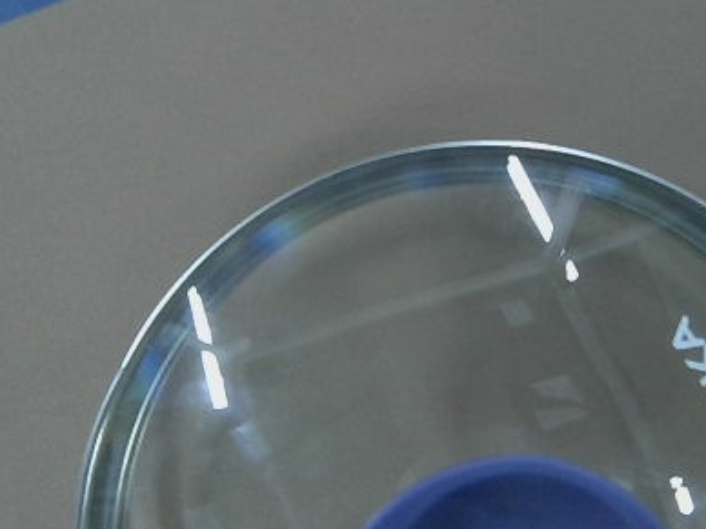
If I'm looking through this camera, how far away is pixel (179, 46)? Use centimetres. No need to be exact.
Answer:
Roughly 21 cm
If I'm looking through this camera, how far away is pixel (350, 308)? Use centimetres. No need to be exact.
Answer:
Roughly 20 cm
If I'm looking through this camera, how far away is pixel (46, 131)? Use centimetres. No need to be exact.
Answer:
Roughly 21 cm
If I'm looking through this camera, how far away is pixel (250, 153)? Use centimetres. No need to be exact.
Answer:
Roughly 20 cm
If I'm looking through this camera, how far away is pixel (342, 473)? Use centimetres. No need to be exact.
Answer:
Roughly 20 cm
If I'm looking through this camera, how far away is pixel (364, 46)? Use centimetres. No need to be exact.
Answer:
Roughly 20 cm
